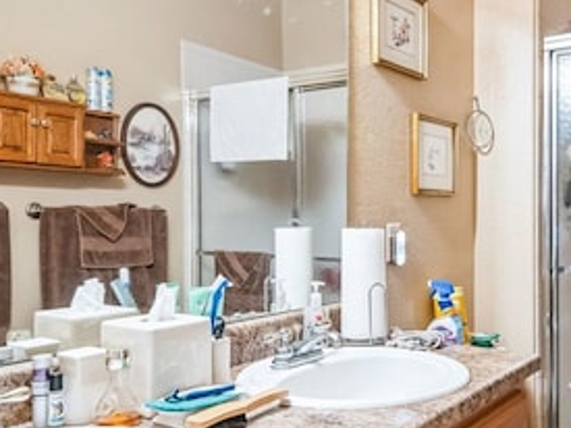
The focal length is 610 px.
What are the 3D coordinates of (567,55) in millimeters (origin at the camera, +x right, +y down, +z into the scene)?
(1022, -580, 2091)

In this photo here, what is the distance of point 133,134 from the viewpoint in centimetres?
125

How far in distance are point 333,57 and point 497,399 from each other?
3.12ft

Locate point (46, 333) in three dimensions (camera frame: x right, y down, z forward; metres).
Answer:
(-0.38, 0.20, 1.12)

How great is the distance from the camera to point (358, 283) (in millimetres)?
1555

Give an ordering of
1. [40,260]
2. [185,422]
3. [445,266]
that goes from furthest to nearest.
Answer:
[445,266], [40,260], [185,422]

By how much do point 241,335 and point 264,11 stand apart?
2.47ft

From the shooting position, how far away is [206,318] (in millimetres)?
1169

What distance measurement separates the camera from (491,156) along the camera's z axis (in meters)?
2.17

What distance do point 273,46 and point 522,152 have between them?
1.05m

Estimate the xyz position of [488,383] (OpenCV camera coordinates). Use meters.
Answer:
(0.39, 0.33, 1.12)

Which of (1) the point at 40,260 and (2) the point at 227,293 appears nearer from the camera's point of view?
(1) the point at 40,260

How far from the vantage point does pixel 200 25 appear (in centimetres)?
137

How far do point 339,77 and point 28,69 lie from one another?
767 millimetres

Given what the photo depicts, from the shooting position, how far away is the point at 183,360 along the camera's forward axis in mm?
1104

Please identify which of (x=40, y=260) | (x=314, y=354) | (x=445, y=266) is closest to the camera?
(x=40, y=260)

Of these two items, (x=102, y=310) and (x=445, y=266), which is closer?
(x=102, y=310)

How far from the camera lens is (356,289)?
1554 millimetres

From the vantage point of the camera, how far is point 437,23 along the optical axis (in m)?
1.99

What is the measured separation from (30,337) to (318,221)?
0.72 meters

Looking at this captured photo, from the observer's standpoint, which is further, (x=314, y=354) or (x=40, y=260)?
(x=314, y=354)

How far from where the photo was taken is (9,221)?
109 centimetres

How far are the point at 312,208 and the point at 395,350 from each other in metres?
0.42
